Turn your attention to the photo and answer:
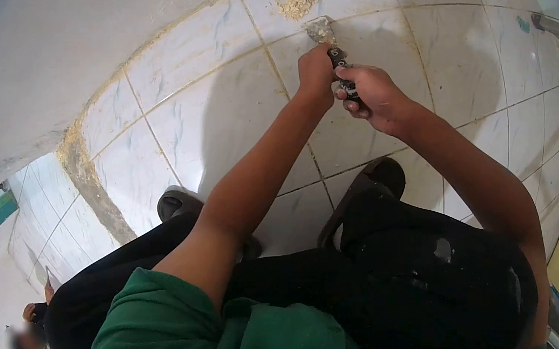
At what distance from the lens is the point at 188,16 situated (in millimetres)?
346

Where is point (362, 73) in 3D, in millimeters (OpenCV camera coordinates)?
(96, -119, 234)

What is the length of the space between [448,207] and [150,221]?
819 mm

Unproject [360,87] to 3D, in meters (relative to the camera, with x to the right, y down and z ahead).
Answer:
(0.093, -0.101, 0.238)

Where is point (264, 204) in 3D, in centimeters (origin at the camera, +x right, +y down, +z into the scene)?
(-2.1, 4.2, 31.5)

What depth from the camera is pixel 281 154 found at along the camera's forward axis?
298 millimetres

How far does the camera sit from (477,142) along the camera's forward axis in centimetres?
41.9

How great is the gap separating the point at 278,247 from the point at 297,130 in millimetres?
337

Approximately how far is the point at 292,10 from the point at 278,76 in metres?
0.135

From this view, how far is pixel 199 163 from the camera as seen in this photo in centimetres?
46.8

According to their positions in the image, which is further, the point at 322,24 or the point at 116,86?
the point at 116,86

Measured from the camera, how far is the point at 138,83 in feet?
1.307

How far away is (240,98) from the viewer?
0.418 metres

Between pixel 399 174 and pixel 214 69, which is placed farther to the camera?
pixel 399 174

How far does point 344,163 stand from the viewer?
1.515ft

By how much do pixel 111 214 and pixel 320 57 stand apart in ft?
2.177

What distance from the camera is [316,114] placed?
12.24 inches

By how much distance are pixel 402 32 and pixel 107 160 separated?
74.7cm

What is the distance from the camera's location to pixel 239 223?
0.288 metres

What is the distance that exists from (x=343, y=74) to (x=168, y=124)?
363 mm
